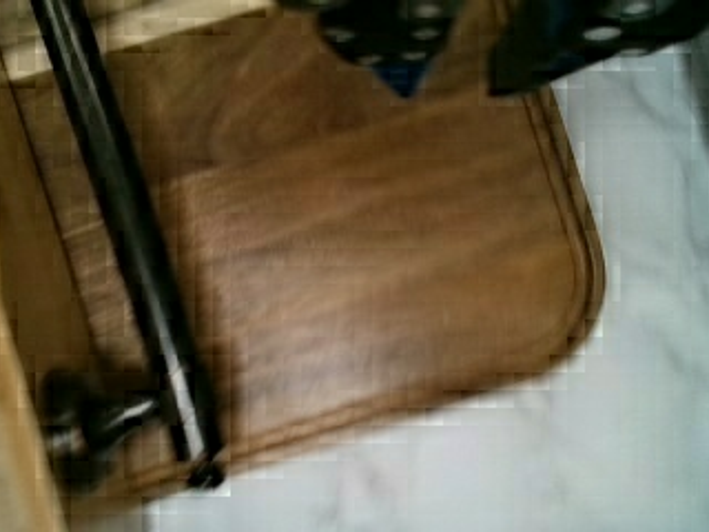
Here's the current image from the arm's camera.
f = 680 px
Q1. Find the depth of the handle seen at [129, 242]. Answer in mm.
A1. 275 mm

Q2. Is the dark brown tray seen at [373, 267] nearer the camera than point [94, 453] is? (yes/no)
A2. No

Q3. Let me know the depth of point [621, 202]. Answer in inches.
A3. 14.4 in

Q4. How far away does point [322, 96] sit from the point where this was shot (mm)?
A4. 356 mm

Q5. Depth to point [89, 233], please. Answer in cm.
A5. 34.2 cm

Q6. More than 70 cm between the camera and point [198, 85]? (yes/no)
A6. No

